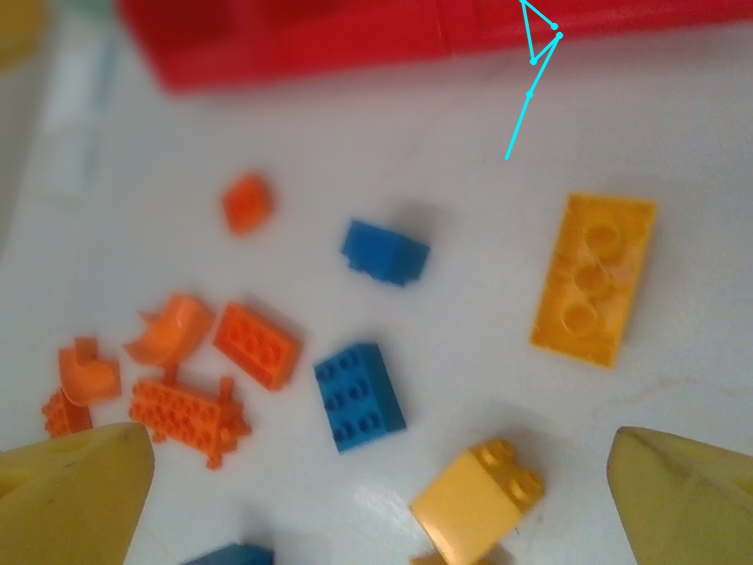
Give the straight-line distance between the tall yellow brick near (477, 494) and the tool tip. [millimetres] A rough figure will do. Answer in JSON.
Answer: {"estimate_mm": 104}
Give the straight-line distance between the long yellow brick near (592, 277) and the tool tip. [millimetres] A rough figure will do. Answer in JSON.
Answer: {"estimate_mm": 123}
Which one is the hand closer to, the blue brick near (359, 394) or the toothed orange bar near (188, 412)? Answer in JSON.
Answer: {"estimate": "blue brick"}
